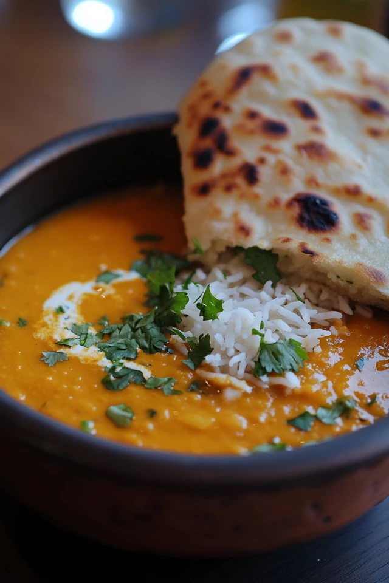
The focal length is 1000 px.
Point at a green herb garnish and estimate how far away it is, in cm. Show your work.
Position in the image: (279, 357)
Opposite edges: (255, 363), (305, 351)
Size in pixels = √((305 − 255)² + (363 − 351)²) = 51 px
Actual size ≈ 1.9 cm
Depth = focal length × actual size / size in pixels = 1000 × 1.9 / 51 = 37.3 cm
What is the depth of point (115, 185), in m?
0.492
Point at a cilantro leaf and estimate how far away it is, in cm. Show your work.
Position in the image: (159, 262)
Opposite edges: (132, 263), (189, 261)
Size in pixels = √((189 − 132)² + (263 − 261)²) = 57 px
Actual size ≈ 2.5 cm
Depth = focal length × actual size / size in pixels = 1000 × 2.5 / 57 = 43.9 cm
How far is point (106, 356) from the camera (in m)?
0.383
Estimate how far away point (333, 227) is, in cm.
40.2
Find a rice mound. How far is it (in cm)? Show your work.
Position in the image: (258, 311)
Opposite edges: (183, 319), (371, 313)
Size in pixels = √((371 − 183)² + (319 − 313)²) = 188 px
Actual size ≈ 7.3 cm
Depth = focal length × actual size / size in pixels = 1000 × 7.3 / 188 = 38.8 cm
